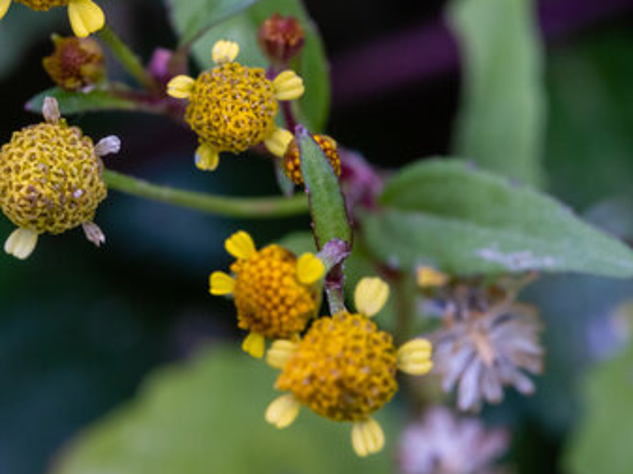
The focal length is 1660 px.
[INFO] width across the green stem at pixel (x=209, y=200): 0.1cm
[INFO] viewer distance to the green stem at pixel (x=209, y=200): 9.2cm
